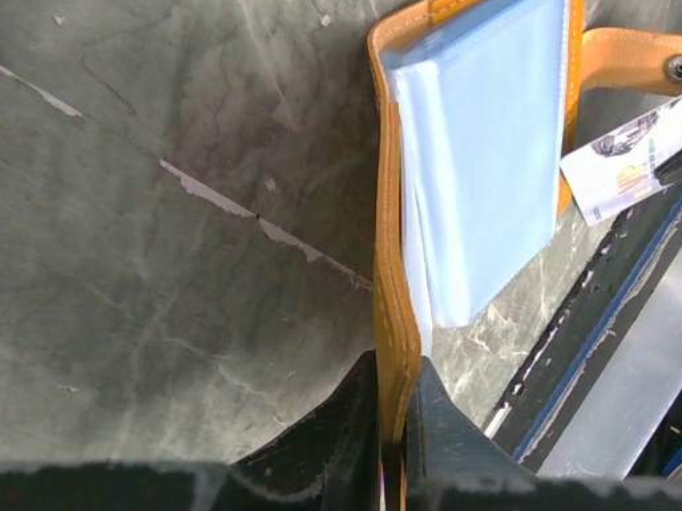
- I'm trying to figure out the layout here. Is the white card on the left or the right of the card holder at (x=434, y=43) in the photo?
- right
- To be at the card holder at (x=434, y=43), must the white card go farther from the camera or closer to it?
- closer
